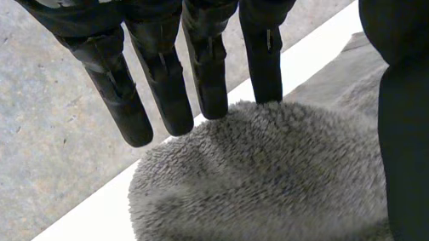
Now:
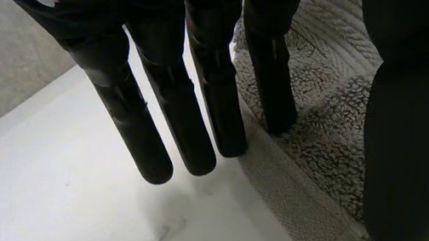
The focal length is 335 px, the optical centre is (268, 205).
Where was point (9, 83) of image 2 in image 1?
[5, 235]
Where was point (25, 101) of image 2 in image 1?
out of view
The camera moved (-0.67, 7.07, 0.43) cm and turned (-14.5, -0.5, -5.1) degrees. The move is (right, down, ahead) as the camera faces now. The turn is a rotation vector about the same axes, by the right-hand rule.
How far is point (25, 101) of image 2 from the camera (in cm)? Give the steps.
Match in image 1: out of view, so can't triangulate
Depth by eye ≈ 55.2 cm
